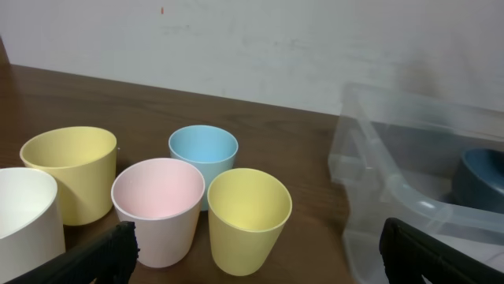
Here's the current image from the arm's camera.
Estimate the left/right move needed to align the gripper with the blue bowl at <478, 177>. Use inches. 11.8 inches right.
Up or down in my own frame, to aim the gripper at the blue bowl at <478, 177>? Down.
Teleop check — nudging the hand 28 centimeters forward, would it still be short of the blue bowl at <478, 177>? Nope.
